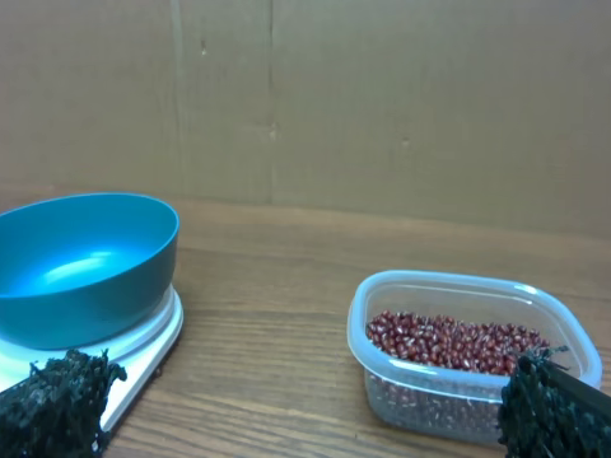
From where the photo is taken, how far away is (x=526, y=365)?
0.295ft

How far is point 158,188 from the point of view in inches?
26.79

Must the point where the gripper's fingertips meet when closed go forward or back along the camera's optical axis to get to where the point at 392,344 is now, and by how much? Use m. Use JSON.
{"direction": "forward", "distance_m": 0.207}

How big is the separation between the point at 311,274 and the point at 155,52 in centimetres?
39.5

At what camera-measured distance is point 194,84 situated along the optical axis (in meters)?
0.599

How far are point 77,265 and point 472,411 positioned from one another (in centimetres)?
35.6

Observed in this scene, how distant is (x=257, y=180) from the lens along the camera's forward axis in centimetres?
64.1

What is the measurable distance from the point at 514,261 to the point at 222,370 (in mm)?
379

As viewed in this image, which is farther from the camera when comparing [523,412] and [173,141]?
[173,141]

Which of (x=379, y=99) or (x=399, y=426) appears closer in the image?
(x=399, y=426)

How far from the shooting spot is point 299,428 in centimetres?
29.1

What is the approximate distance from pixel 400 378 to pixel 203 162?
492mm

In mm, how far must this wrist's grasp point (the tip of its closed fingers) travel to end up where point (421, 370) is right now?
173

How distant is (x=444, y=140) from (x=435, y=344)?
34.9 centimetres

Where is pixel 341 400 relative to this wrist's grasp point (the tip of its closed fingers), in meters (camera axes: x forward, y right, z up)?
(0.220, 0.027, -0.096)

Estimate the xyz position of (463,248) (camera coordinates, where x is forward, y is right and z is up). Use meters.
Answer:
(0.534, 0.206, -0.026)

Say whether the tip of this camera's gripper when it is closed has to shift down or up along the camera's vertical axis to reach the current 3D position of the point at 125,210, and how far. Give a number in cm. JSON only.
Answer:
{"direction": "up", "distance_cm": 5.2}

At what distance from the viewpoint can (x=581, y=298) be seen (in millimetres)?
439

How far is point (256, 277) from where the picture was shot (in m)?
0.464

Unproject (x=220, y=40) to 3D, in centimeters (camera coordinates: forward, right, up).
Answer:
(56.7, -11.6, 26.1)

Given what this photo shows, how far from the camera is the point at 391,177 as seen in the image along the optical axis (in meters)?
0.600

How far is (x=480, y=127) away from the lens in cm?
55.0

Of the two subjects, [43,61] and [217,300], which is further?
[43,61]

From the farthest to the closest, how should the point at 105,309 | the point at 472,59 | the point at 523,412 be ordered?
the point at 472,59 → the point at 105,309 → the point at 523,412

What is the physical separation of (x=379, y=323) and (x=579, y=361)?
0.444ft

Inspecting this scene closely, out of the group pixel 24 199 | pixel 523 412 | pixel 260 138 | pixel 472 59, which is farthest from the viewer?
pixel 24 199

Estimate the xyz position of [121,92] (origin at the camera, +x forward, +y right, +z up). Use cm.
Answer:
(62.5, -27.8, 20.7)
